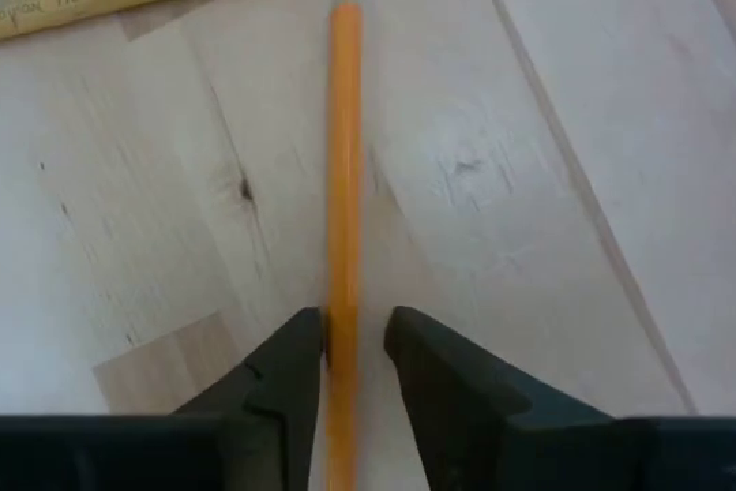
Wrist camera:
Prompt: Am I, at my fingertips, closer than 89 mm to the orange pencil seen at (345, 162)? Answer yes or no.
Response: yes

